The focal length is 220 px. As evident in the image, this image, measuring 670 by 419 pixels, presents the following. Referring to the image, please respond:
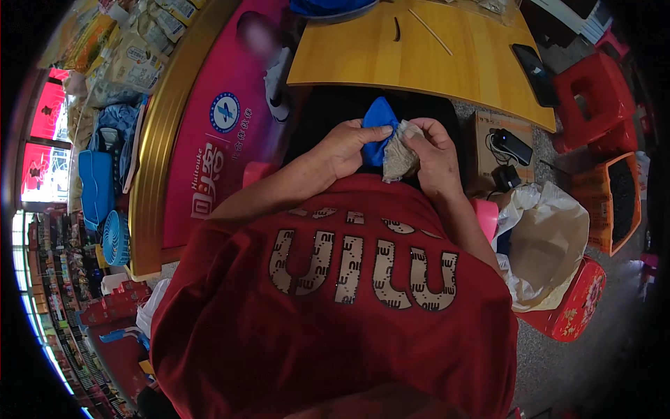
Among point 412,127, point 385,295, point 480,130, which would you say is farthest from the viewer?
point 480,130

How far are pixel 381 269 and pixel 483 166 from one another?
2.134 ft

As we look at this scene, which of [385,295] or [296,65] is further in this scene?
[296,65]

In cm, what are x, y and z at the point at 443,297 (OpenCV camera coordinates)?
(8.6, 7.9, 14.5)

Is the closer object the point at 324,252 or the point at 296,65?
the point at 324,252

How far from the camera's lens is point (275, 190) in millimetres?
272

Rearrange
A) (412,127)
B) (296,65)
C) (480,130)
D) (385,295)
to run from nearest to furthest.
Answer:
(385,295)
(412,127)
(296,65)
(480,130)

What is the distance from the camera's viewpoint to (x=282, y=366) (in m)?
0.11

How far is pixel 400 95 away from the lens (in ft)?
2.19

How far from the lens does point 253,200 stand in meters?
0.27

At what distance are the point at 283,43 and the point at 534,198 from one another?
780mm

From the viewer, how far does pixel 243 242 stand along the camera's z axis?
173mm

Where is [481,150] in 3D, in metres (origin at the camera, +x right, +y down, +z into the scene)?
(0.491, -0.166, 0.599)

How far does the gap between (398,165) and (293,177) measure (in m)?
0.14

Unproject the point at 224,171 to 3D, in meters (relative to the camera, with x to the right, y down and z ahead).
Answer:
(-0.258, -0.064, 0.445)

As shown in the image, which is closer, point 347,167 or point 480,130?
point 347,167

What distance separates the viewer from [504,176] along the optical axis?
541mm

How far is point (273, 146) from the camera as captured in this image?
61.1cm

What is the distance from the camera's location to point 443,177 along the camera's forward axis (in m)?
0.24

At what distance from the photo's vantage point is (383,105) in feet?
0.88

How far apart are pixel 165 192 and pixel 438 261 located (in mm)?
414

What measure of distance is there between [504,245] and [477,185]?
0.30 meters

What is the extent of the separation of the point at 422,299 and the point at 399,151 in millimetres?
192
